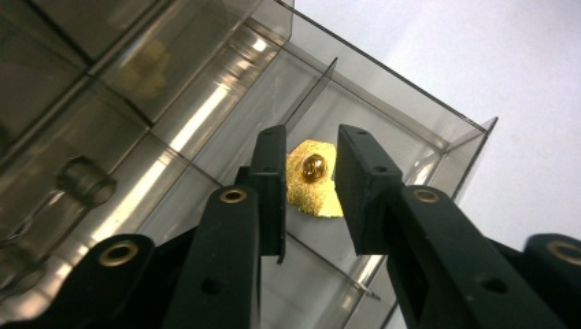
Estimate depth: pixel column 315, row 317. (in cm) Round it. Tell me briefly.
Looks like 12 centimeters.

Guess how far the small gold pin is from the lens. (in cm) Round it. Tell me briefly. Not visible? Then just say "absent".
It's 13 centimeters away.

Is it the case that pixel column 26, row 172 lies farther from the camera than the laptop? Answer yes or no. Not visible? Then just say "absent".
absent

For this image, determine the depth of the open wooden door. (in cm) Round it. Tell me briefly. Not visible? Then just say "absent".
absent

